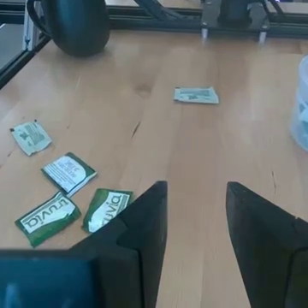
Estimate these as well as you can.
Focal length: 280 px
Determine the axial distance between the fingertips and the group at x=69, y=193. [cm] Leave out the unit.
15.8
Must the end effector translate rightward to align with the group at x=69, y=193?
No.
